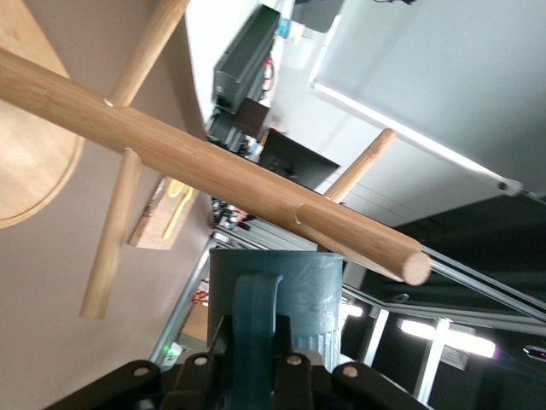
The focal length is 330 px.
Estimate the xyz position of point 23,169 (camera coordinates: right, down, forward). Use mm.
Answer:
(-212, -33, 275)

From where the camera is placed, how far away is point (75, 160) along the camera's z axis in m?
0.334

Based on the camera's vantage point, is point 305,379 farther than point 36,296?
No

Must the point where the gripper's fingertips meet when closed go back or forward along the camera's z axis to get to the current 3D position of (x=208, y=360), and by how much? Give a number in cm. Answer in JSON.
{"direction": "back", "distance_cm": 4.8}

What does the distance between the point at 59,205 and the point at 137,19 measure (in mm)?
218

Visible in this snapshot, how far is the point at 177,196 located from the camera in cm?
76.9

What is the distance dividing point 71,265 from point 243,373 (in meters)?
0.418

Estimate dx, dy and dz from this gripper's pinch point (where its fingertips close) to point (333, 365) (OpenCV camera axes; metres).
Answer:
(0.039, 0.016, 0.000)

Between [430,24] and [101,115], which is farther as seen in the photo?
[430,24]

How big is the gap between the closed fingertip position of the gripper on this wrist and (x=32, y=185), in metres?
0.261

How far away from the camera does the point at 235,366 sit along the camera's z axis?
0.131 metres

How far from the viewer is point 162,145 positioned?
158 mm

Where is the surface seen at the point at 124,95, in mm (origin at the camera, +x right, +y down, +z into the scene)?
(-72, -54, 157)

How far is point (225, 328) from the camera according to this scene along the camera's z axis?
0.145 meters

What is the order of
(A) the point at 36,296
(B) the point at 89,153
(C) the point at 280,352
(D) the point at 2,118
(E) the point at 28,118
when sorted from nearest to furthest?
(C) the point at 280,352 → (D) the point at 2,118 → (E) the point at 28,118 → (B) the point at 89,153 → (A) the point at 36,296

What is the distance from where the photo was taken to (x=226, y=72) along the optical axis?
0.661 m

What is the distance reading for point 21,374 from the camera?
456 mm

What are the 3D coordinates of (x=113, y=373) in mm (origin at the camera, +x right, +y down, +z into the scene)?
(-54, 54, 108)

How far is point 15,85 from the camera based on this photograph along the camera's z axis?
156mm

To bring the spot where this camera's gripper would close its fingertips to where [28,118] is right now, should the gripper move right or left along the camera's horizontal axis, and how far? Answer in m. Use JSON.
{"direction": "left", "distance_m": 0.184}

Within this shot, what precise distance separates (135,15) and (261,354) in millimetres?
362

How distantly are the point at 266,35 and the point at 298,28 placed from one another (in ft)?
1.037

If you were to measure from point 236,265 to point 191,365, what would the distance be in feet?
0.168

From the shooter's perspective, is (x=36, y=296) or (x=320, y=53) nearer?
(x=36, y=296)

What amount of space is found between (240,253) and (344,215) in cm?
5.5

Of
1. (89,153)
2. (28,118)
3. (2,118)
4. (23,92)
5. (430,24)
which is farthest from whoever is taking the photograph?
(430,24)

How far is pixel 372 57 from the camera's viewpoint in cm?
246.0
